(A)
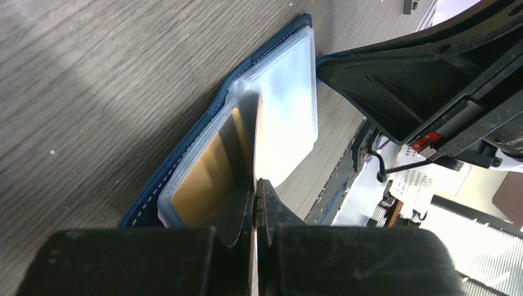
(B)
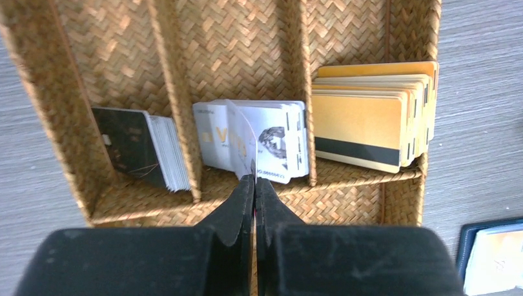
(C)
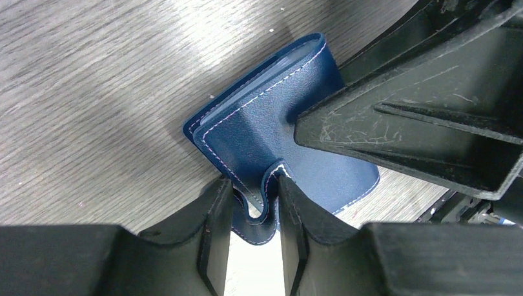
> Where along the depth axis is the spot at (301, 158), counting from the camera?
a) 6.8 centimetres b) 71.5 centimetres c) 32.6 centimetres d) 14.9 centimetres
d)
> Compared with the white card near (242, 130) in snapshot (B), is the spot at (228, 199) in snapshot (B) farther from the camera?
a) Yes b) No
b)
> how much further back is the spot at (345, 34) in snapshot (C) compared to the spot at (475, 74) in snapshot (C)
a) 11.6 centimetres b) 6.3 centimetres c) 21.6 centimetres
b)
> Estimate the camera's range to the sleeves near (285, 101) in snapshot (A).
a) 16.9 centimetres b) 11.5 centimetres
a)
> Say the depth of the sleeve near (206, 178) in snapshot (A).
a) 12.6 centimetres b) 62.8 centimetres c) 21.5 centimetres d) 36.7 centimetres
a)
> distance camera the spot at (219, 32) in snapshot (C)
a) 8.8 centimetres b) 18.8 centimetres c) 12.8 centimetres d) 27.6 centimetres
c)
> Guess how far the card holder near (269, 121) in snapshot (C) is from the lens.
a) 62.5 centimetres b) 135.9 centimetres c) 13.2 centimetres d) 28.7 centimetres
c)
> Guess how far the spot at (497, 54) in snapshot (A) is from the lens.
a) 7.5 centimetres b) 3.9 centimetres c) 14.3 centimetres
c)
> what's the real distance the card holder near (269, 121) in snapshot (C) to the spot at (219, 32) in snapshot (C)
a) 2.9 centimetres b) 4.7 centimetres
b)
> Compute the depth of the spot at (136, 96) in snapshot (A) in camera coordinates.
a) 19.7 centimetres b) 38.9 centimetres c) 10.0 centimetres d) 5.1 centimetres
c)
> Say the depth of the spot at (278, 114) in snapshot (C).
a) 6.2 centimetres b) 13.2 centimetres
b)
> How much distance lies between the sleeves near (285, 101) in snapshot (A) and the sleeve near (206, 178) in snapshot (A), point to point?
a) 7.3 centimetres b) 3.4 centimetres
a)
